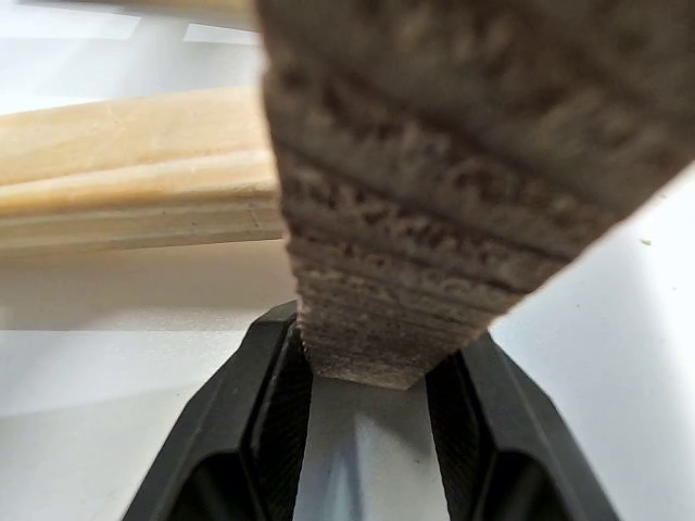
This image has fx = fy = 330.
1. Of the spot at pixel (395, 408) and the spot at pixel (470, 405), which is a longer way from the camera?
spot at pixel (395, 408)
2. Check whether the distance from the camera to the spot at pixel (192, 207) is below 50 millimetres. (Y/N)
N
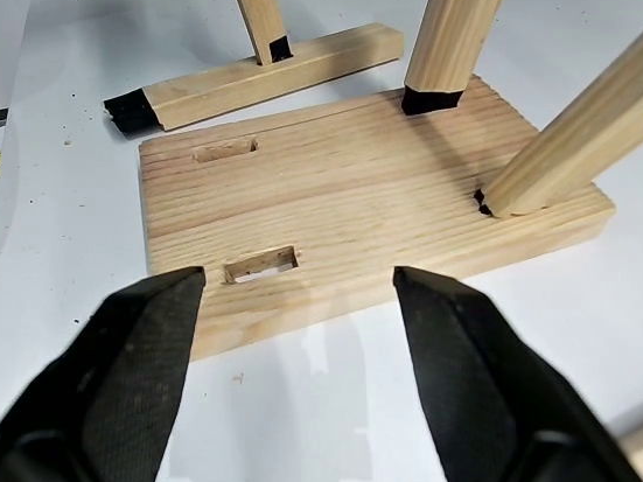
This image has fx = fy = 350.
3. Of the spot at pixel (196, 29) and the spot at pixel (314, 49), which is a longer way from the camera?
spot at pixel (196, 29)
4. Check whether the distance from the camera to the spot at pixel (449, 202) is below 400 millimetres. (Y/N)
Y
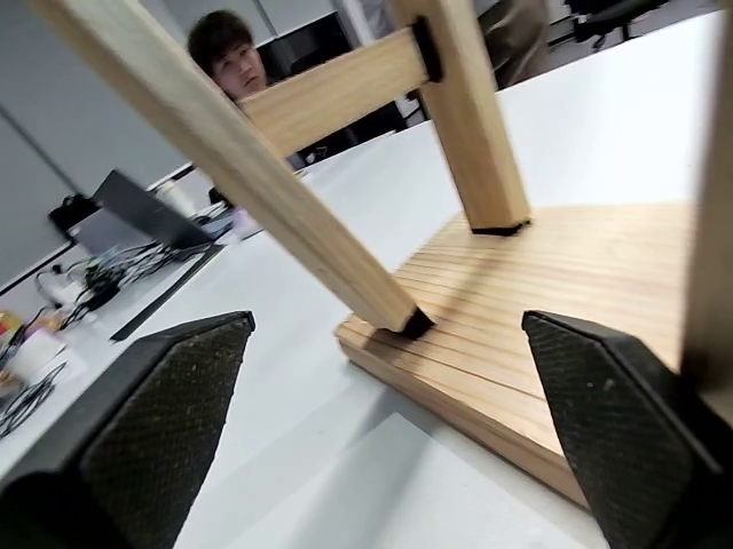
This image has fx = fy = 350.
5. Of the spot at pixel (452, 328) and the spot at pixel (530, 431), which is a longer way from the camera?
spot at pixel (452, 328)
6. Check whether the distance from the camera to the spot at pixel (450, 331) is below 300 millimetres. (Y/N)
Y
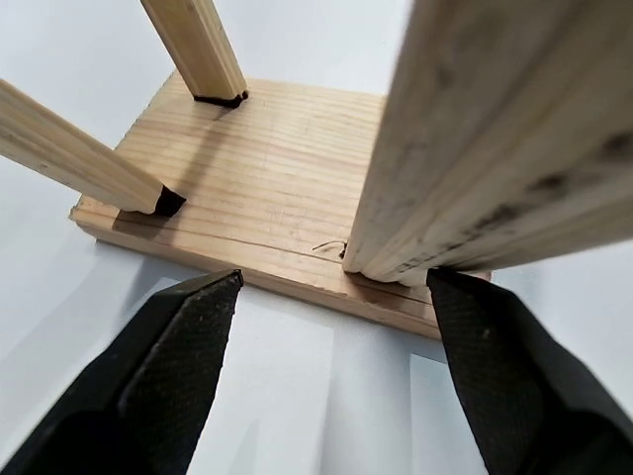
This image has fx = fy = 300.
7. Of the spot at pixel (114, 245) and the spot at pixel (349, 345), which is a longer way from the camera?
spot at pixel (114, 245)
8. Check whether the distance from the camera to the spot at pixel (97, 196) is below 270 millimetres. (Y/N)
Y
